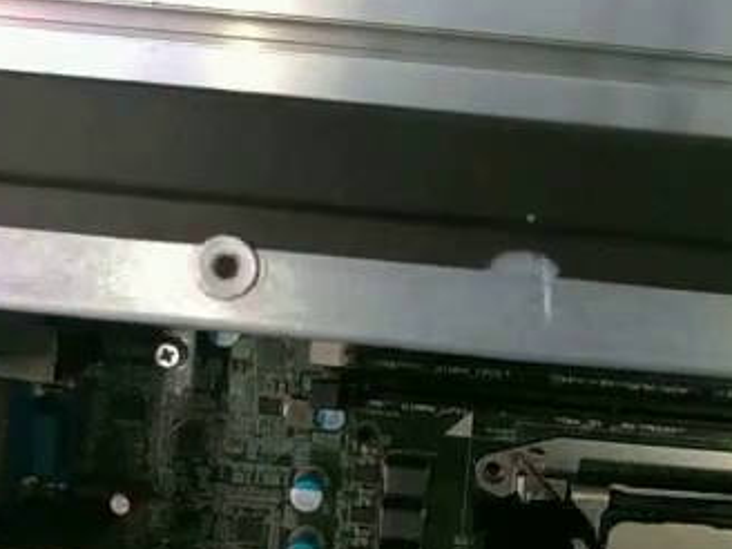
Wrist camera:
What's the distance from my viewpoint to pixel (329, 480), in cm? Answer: 22.8
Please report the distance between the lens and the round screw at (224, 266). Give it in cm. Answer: 7.2
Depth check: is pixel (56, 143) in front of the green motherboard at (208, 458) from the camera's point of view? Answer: Yes.
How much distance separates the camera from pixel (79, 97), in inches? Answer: 2.8
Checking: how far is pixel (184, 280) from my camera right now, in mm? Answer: 72
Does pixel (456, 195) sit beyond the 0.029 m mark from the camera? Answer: Yes.
